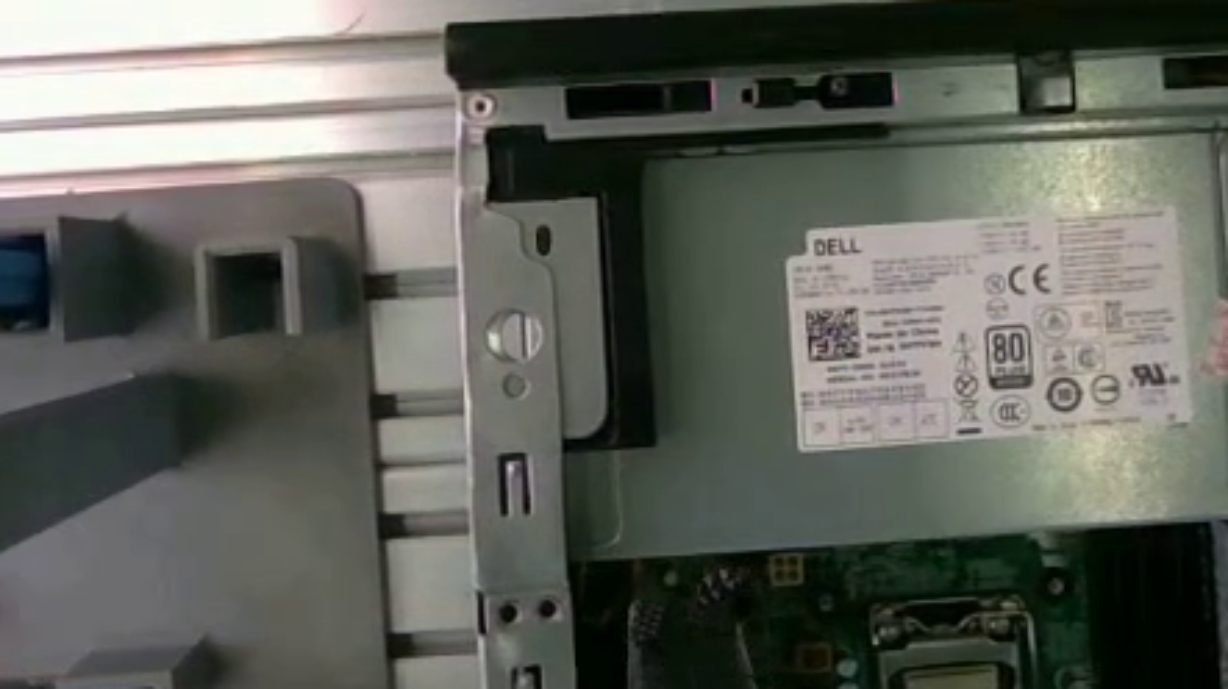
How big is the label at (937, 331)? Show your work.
True span: about 7.6 cm
Endpoints: (793, 342), (1181, 314)
Span in pixels = sqrt((1181 - 793)^2 + (342 - 314)^2) = 389 px
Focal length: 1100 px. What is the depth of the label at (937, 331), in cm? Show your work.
Depth = focal length * true span / span in pixels = 1100 * 7.6 / 389 = 21.5 cm
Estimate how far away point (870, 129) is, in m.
0.206
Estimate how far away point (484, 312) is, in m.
0.196
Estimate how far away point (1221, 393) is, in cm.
21.2
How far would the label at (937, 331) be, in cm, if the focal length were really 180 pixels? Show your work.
Depth = focal length * true span / span in pixels = 180 * 7.6 / 389 = 3.5 cm
